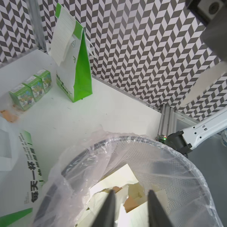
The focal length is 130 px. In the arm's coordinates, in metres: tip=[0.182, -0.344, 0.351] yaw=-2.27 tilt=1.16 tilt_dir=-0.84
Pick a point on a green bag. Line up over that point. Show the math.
Green bag: pixel (82, 75)
Going straight down, the gripper lands at: (88, 218)
Offset right in the image ≈ -0.099 m
Offset up in the image ≈ 0.387 m
Image right, in the arm's axes = (cos(yaw), sin(yaw)) = (cos(-2.27), sin(-2.27)) = (-0.644, -0.765)
Image up, in the arm's axes = (-sin(yaw), cos(yaw)) = (0.765, -0.644)
Move = offset right × image right + offset up × image up = -0.099 × (-0.644, -0.765) + 0.387 × (0.765, -0.644) = (0.360, -0.173) m
Goal = tip + move = (0.182, -0.344) + (0.360, -0.173) = (0.542, -0.517) m
Distance to move = √(0.360² + (-0.173)²) = 0.399 m
Lined up before moving (within 0.02 m)? 0.399 ≥ 0.02, so no
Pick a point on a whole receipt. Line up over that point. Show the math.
Whole receipt: pixel (62, 33)
Going straight down, the gripper lands at: (88, 218)
Offset right in the image ≈ -0.165 m
Offset up in the image ≈ 0.404 m
Image right, in the arm's axes = (cos(yaw), sin(yaw)) = (cos(-2.27), sin(-2.27)) = (-0.644, -0.765)
Image up, in the arm's axes = (-sin(yaw), cos(yaw)) = (0.765, -0.644)
Move = offset right × image right + offset up × image up = -0.165 × (-0.644, -0.765) + 0.404 × (0.765, -0.644) = (0.415, -0.134) m
Goal = tip + move = (0.182, -0.344) + (0.415, -0.134) = (0.597, -0.478) m
Distance to move = √(0.415² + (-0.134)²) = 0.436 m
Lined up before moving (within 0.02 m)? 0.436 ≥ 0.02, so no
